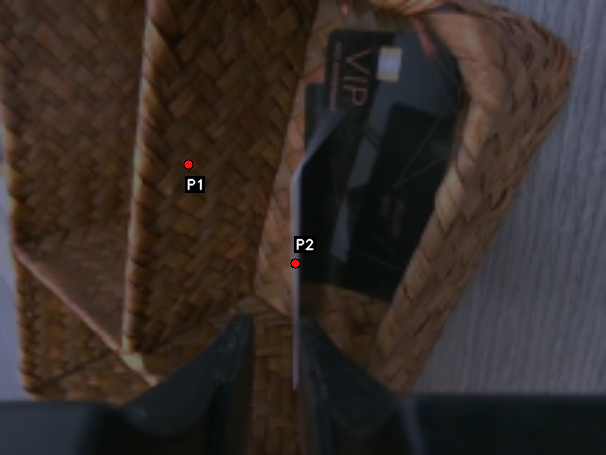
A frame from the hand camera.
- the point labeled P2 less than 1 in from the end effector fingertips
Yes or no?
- no
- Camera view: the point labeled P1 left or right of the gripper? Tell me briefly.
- Left!
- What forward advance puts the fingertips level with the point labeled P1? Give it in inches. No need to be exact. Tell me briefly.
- 2 in from the fingertips.
